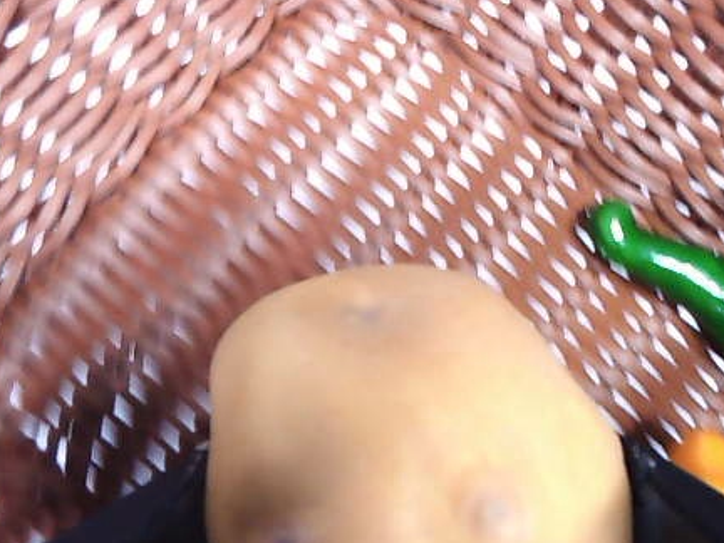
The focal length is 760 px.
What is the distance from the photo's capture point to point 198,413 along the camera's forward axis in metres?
0.190

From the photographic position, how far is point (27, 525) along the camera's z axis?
0.593ft

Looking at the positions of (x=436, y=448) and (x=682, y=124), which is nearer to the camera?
(x=436, y=448)

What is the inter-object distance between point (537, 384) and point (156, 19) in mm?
138

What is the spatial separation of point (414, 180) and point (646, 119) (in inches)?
2.40

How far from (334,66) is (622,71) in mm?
75

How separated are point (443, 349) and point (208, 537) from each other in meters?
0.041

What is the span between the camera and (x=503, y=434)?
0.317 ft

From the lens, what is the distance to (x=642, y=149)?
0.195 m

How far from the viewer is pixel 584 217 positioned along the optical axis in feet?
0.655

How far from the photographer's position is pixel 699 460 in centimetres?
16.2

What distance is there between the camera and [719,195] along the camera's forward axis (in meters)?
0.190

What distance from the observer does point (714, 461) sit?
0.161 metres

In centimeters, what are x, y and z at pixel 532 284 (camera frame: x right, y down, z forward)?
(4.4, 0.3, 19.5)

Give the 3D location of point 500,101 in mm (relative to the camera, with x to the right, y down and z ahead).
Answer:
(37, -46, 206)

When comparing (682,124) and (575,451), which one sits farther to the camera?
(682,124)

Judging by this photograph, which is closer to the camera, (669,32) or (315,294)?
(315,294)
